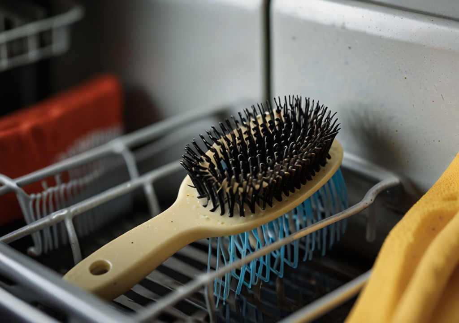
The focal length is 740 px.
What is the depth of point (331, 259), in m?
0.560
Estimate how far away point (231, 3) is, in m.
0.603
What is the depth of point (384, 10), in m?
0.497
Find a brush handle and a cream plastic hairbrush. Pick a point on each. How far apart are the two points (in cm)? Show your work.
Brush handle: at (135, 253), depth ≈ 43.4 cm
Cream plastic hairbrush: at (203, 219), depth ≈ 45.7 cm
Difference across the image ≈ 4.4 cm
Depth difference = 45.7 - 43.4 = 2.3 cm
Distance = √(difference across the image² + depth difference²) = √(4.4² + 2.3²) = 5.0 cm
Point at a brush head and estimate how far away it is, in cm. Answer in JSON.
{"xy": [261, 155], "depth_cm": 46.5}
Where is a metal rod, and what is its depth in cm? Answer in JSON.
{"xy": [73, 240], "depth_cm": 48.5}
